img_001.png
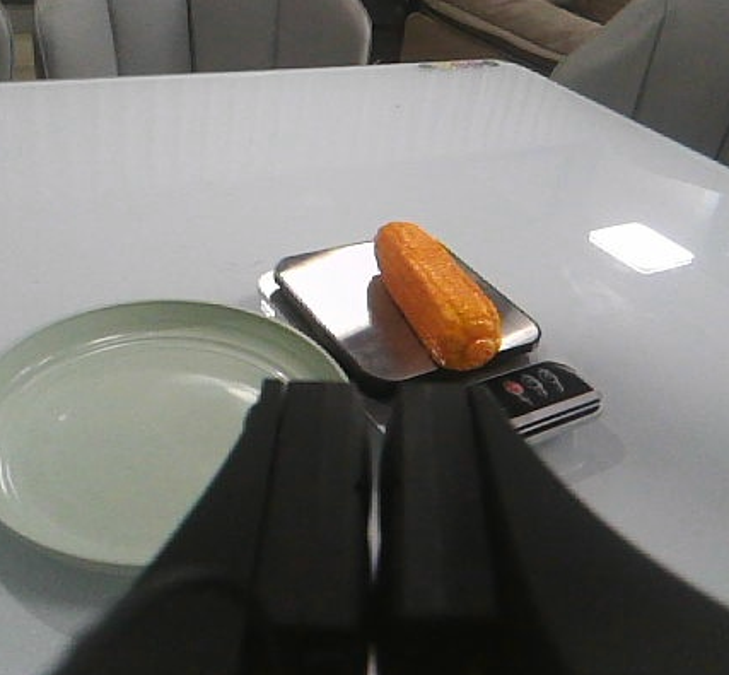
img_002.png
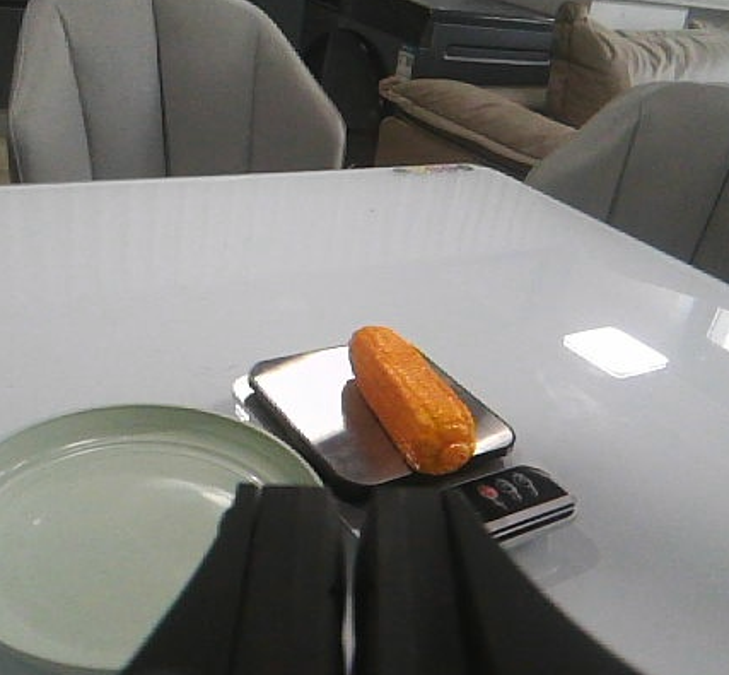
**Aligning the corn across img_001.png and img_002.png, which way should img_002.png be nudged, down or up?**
Up.

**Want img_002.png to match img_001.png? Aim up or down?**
Down.

